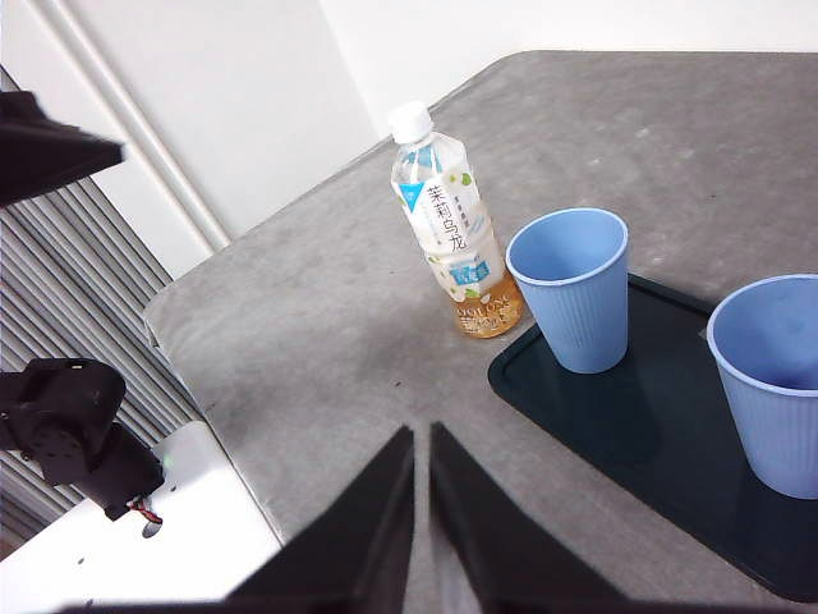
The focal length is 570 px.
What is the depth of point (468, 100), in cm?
93.6
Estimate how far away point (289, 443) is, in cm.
51.0
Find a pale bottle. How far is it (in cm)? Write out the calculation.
Position in the image: (447, 243)
Endpoints: (414, 235), (486, 207)
Apparent span = √((486 - 414)² + (235 - 207)²) = 77 px
Actual span ≈ 5.9 cm
Depth = focal length · actual span / apparent span = 570 · 5.9 / 77 = 43.7 cm
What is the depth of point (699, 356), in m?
0.42
